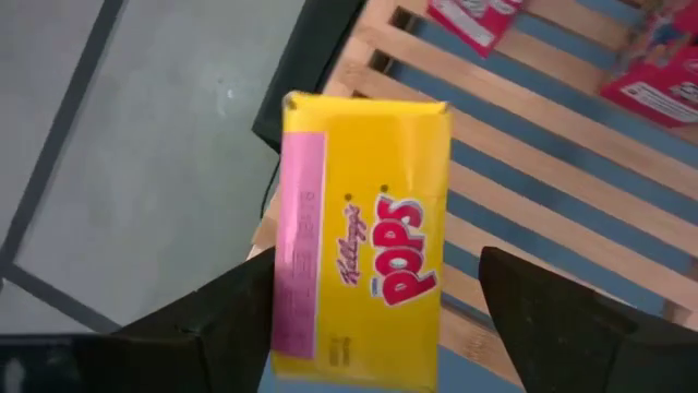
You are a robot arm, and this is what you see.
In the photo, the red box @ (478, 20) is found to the right of the gripper.
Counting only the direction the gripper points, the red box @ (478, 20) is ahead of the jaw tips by eighty-nine millimetres.
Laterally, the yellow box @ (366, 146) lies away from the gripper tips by six millimetres to the left.
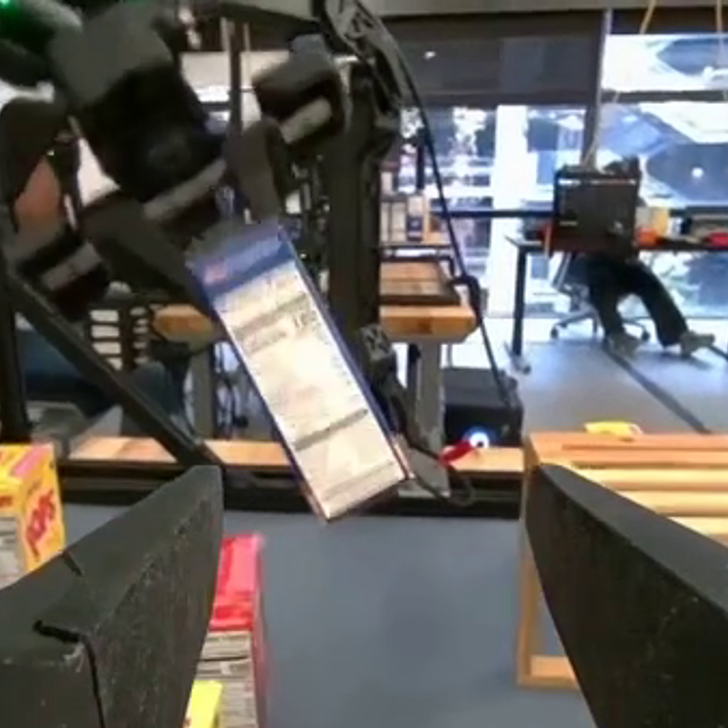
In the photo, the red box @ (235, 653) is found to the left of the gripper.
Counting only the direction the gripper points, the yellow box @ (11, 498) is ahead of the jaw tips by three hundred eighteen millimetres.
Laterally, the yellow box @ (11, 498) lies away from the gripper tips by two hundred twenty-seven millimetres to the left.
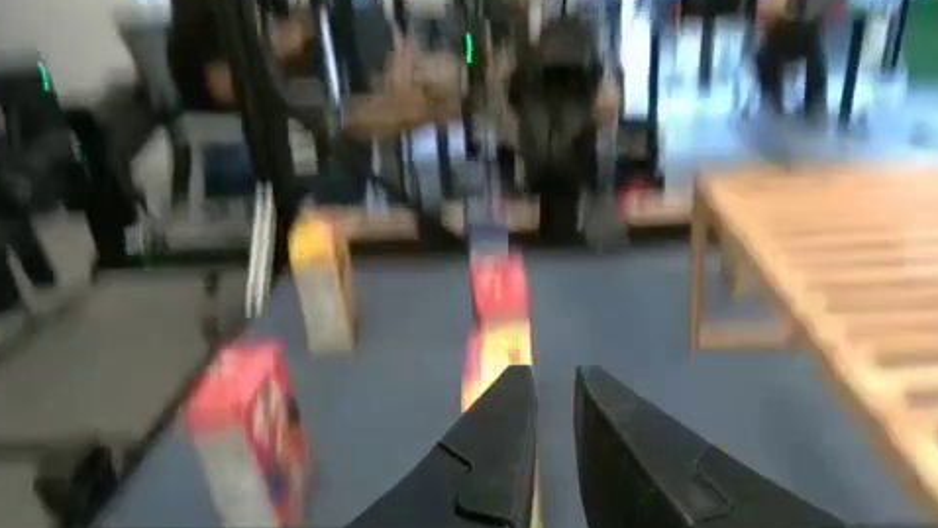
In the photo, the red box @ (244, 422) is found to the left of the gripper.
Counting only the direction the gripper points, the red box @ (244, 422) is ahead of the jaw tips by two hundred twenty-nine millimetres.
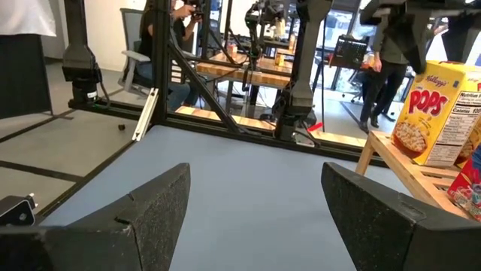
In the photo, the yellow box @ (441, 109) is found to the right of the gripper.
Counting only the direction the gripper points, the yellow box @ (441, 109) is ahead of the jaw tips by one hundred seventy-nine millimetres.
